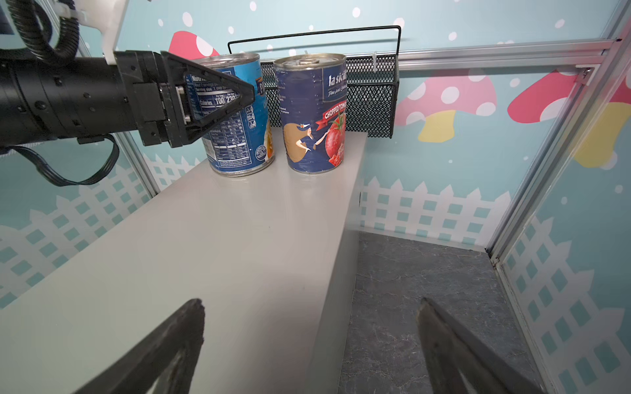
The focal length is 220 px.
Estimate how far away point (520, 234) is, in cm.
52.5
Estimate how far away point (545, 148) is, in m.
0.439
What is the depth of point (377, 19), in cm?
42.9
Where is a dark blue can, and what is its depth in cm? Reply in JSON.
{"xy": [310, 76], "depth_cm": 20.0}
